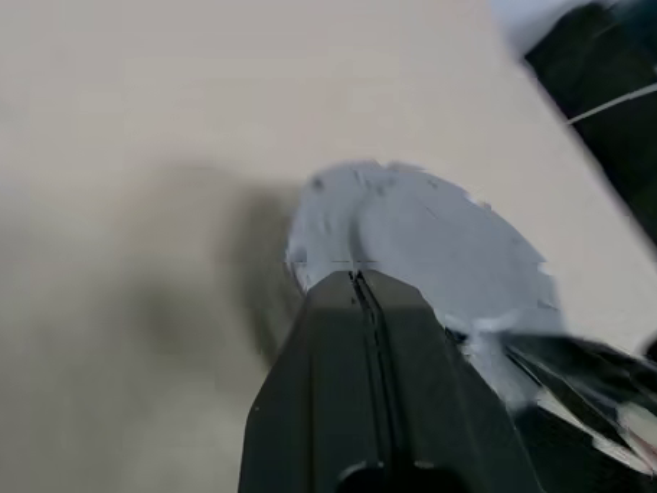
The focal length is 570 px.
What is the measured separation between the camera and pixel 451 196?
18.6 centimetres

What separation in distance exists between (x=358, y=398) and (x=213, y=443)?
0.097m

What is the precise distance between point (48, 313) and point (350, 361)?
9.8 cm

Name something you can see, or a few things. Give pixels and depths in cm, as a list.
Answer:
- grey disc (422, 248): 15.8 cm

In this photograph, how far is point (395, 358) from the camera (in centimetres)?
6.6

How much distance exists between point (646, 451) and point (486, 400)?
0.097m

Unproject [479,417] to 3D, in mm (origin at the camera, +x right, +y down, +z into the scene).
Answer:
(16, 19, 63)

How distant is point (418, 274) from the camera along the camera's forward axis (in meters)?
0.150

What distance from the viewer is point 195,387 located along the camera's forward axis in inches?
5.98

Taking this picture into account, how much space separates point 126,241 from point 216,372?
4.6 cm

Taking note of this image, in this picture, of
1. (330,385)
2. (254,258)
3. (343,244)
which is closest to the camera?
(330,385)

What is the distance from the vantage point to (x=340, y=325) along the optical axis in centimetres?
7.2

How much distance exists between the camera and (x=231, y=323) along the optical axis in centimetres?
17.4

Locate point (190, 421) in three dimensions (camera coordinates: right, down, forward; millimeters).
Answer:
(-36, 45, 145)

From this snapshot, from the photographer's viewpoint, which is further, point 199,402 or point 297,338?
point 199,402

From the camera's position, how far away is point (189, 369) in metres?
0.154

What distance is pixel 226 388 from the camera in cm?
15.9

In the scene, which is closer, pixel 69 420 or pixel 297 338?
pixel 297 338
